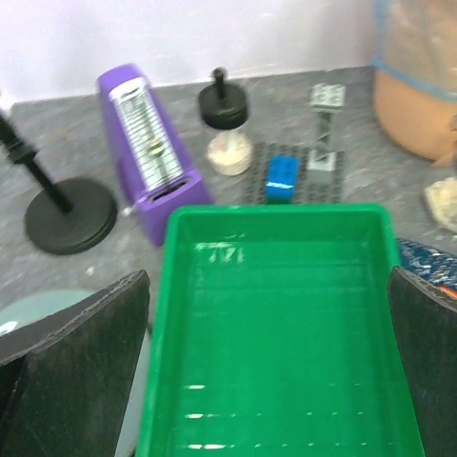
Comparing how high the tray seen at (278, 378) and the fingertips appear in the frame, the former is lower.
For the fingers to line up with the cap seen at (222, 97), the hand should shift 5.9 centimetres to the left.
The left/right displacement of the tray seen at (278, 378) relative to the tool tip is 0.6 centimetres to the right.
